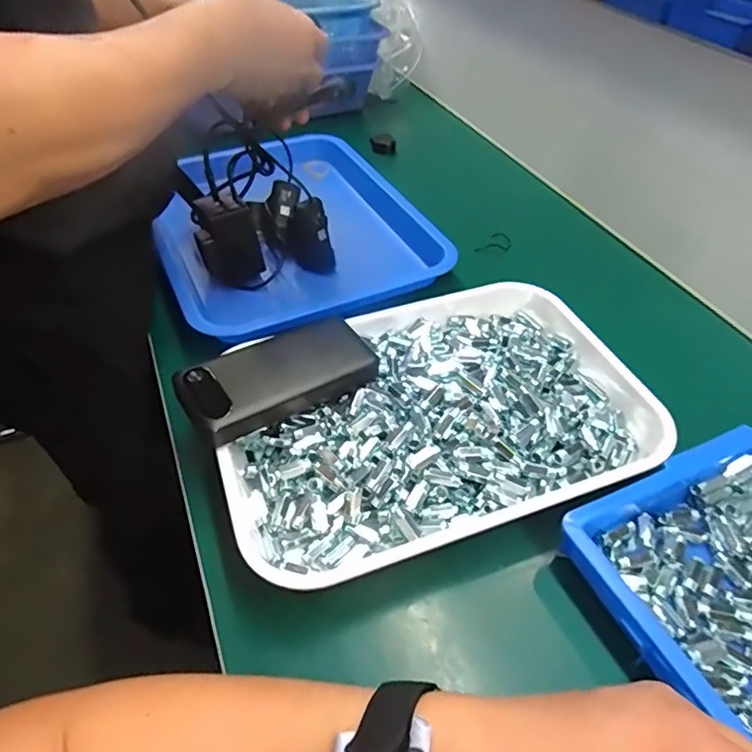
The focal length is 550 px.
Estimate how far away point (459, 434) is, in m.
0.446
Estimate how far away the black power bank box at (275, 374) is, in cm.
45.3
